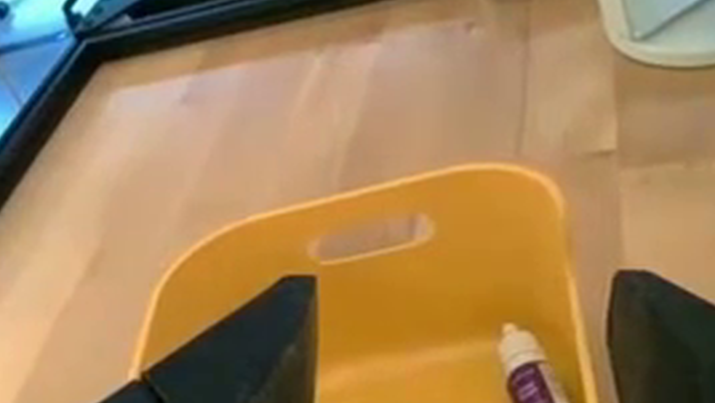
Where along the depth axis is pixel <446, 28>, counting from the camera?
About 54.3 cm.
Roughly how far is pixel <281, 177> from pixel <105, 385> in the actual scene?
About 14.6 cm.
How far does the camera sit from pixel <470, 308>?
About 33.7 cm.
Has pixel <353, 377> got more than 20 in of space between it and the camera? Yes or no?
No.
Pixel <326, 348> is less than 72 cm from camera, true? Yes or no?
Yes.
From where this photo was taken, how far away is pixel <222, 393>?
About 7.5 cm.
